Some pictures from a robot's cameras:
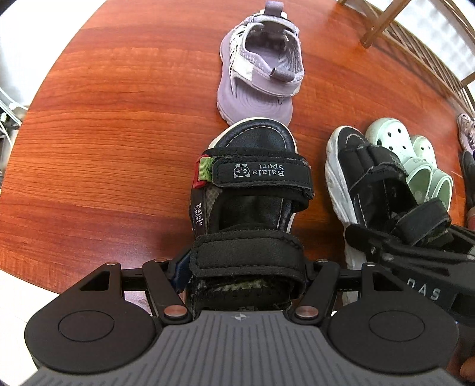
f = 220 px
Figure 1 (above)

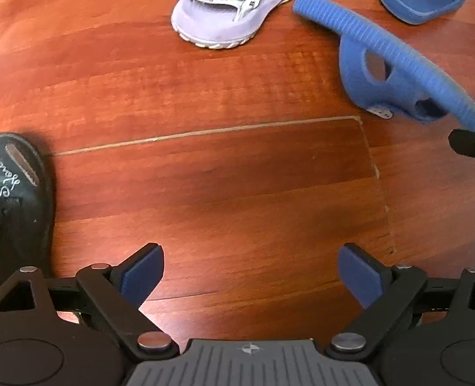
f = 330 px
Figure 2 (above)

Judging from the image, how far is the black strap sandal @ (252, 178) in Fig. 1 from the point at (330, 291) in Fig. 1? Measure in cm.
roughly 7.6 cm
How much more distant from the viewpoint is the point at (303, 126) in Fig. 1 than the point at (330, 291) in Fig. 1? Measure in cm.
roughly 16.6 cm
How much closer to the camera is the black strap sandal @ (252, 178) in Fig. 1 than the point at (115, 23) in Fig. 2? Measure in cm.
15.2 cm
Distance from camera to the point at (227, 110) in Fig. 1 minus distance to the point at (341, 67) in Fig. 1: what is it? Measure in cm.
roughly -8.8 cm
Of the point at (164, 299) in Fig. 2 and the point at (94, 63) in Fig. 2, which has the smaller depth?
the point at (164, 299) in Fig. 2
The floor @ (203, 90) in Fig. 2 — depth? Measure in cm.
roughly 26.7 cm
